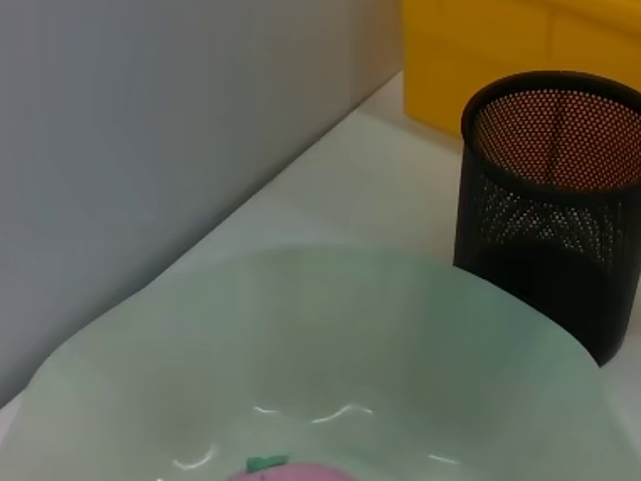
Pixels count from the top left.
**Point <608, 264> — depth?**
403 millimetres

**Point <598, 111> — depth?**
434 millimetres

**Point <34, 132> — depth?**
396 millimetres

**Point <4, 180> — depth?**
393 millimetres

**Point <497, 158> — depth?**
453 millimetres

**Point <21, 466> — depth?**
364 millimetres

